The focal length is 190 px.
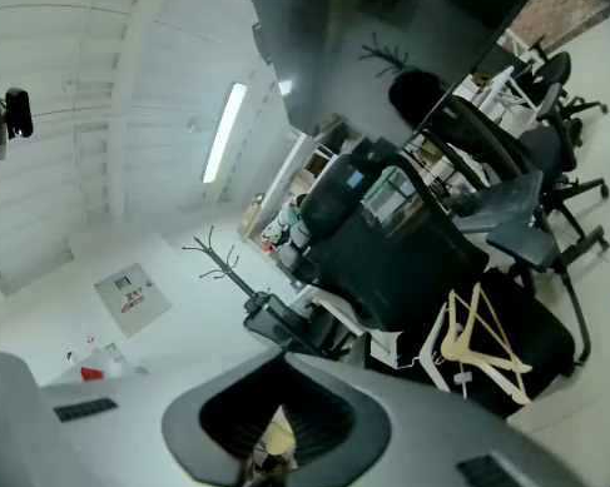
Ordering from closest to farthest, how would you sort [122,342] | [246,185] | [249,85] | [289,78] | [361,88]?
[361,88]
[289,78]
[122,342]
[249,85]
[246,185]

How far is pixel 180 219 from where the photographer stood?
7.816 feet

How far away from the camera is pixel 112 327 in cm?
96.6

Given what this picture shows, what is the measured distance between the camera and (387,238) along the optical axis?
2.292 feet

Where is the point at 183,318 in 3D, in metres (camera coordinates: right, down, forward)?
(-1.057, 0.668, 1.394)

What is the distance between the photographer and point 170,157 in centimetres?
182.1

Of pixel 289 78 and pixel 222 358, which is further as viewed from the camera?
pixel 222 358

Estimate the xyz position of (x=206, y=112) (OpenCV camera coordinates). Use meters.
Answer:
(-1.114, -1.565, 1.785)

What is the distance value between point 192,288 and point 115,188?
126.8 centimetres

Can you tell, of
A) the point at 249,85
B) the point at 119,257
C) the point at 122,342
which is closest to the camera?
the point at 122,342

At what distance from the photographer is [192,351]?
4.132ft

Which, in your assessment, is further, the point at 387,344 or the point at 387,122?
the point at 387,344

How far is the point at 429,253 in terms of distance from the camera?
2.110 feet

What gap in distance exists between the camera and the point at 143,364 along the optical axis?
95.9cm

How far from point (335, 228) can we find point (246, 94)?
2479 mm

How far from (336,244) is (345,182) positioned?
0.249 meters

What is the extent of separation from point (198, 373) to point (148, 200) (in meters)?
2.132

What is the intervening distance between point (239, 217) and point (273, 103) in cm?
193.4

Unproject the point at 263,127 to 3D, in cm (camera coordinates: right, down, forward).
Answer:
(-60.1, -181.7, 263.8)

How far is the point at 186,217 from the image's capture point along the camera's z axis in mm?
2469

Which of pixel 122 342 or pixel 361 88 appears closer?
pixel 361 88

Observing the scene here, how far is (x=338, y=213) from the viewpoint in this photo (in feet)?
2.423

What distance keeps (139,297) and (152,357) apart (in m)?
0.546
